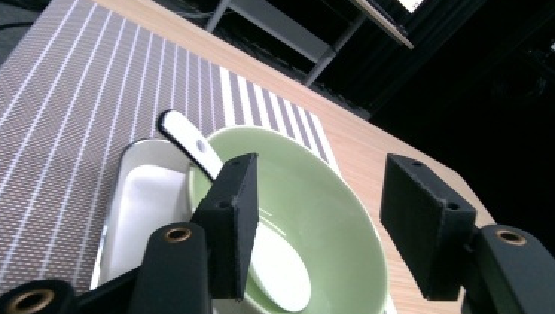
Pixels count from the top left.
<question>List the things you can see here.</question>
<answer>A green bowl, a white spoon, a white tray, a striped placemat, a wooden table and black gripper fingers.</answer>
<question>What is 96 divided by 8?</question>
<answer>12</answer>
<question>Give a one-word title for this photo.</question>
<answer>Tableware</answer>
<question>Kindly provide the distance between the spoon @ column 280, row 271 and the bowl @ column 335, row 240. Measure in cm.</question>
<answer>4.4</answer>
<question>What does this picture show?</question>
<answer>A robot gripper is held over a table where a white spoon rests in a pale green bowl beside a white tray on a striped placemat.</answer>
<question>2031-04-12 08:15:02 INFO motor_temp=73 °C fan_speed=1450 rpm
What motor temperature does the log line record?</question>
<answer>73 °C</answer>
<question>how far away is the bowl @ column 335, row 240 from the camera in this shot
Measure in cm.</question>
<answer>21.0</answer>
